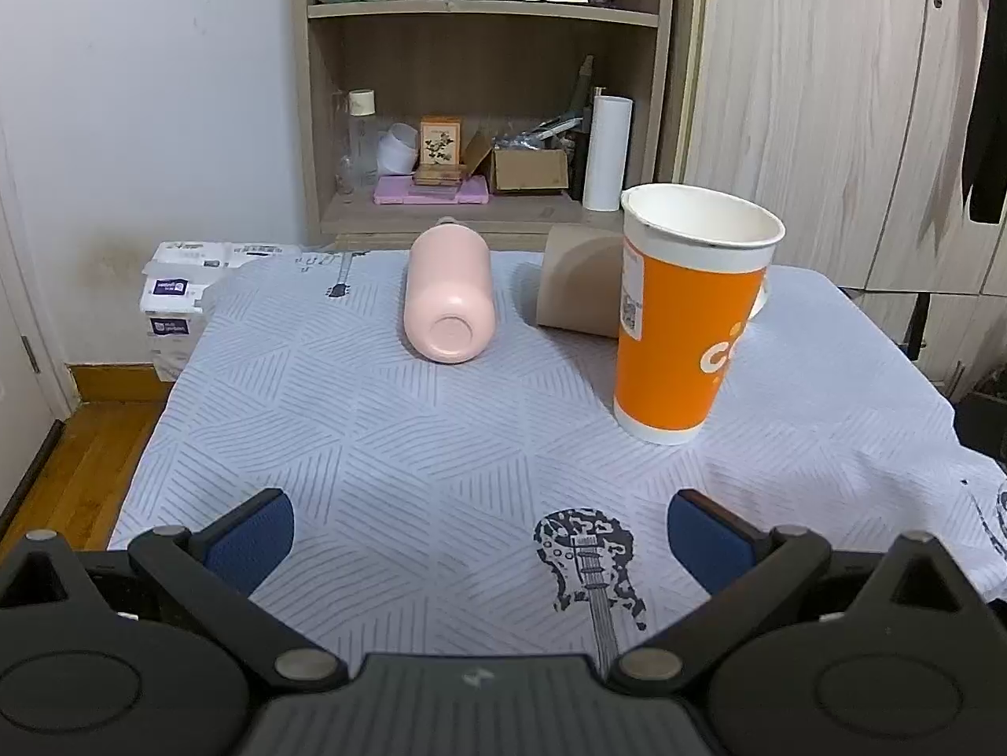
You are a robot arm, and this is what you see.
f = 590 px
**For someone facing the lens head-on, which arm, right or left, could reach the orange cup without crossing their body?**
left

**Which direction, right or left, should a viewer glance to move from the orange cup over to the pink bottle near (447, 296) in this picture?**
left

